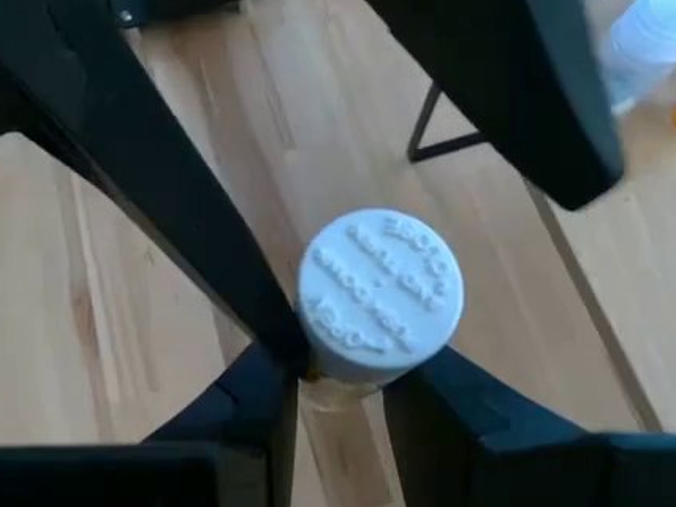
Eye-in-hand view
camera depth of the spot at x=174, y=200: 0.081 m
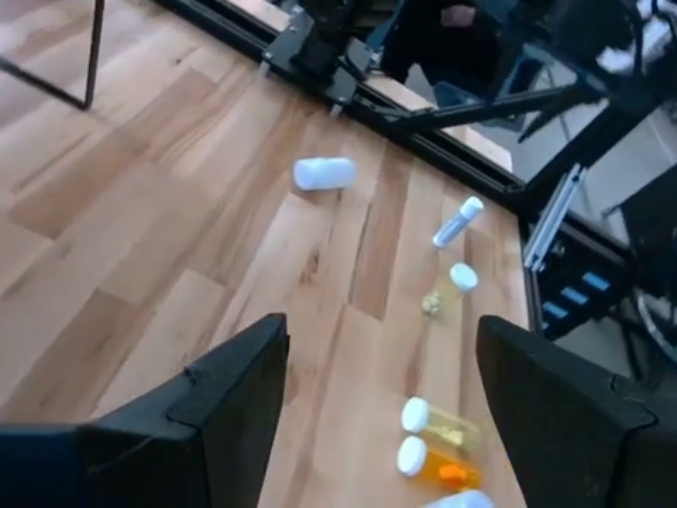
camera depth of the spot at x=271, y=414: 0.091 m
